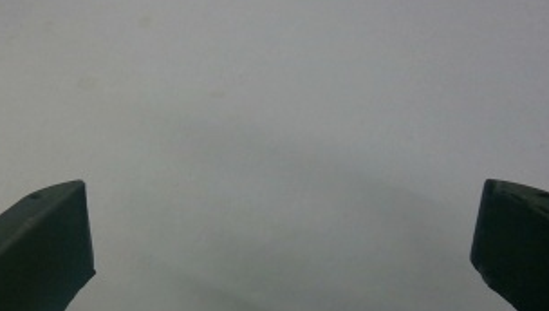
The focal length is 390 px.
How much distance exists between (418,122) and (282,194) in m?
0.062

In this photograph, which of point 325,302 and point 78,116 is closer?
point 325,302

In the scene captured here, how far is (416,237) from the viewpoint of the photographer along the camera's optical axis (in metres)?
0.135

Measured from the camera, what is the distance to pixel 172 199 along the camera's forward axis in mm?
139

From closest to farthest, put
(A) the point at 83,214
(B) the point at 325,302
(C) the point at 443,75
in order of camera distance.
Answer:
(A) the point at 83,214
(B) the point at 325,302
(C) the point at 443,75

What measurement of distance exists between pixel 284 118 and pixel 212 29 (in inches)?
2.38

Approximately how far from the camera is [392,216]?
0.454 feet

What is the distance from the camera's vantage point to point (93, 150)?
0.487 ft

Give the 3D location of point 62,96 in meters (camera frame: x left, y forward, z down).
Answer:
(0.091, 0.161, -0.025)

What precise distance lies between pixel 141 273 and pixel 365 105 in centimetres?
10.6

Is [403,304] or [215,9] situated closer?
[403,304]

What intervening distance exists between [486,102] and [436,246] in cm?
6.8

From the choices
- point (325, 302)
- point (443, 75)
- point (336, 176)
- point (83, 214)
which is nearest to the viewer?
point (83, 214)

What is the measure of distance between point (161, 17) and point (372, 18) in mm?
100

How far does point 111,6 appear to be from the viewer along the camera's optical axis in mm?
191

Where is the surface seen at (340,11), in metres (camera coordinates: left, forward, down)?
(-0.031, 0.191, -0.068)

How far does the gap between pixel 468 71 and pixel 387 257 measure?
9.2 centimetres

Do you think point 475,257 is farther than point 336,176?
No

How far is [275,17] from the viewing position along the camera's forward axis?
188mm

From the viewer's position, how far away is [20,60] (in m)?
0.172

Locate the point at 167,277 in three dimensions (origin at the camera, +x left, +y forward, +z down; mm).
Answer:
(35, 125, 40)

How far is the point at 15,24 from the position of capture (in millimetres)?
183

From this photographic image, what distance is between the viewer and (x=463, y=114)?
16.1 cm
